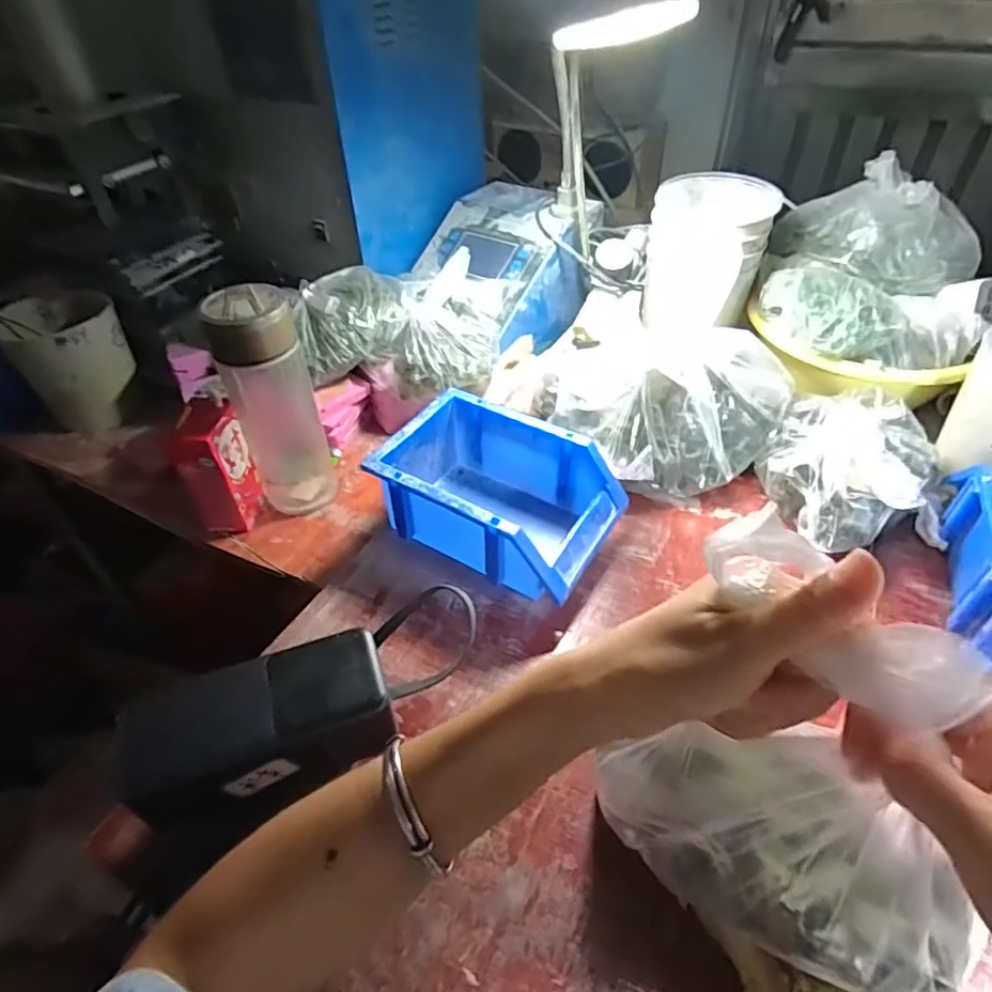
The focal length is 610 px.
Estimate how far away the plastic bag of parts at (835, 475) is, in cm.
51.1
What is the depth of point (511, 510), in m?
0.454
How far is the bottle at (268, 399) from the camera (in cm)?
53.0
